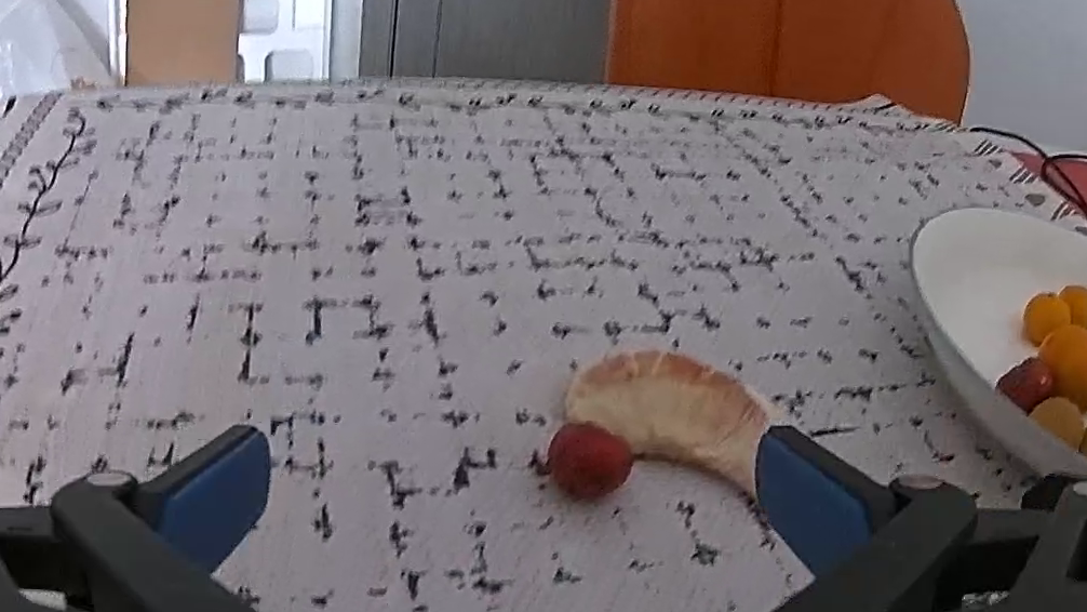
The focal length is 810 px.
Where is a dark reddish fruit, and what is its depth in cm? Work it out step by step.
Pixel: (588, 461)
Edge pixels: (550, 444), (624, 481)
Span in pixels = sqrt((624 - 550)^2 + (481 - 444)^2) = 83 px
Physical span ≈ 2.5 cm
Depth = focal length * physical span / span in pixels = 810 * 2.5 / 83 = 24.4 cm
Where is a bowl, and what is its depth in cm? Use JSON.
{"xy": [978, 266], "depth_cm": 34.7}
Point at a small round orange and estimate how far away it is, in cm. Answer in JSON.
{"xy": [1044, 309], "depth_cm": 32.1}
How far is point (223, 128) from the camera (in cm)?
40.8
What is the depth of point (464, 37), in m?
1.704
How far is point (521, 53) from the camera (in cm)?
174.8
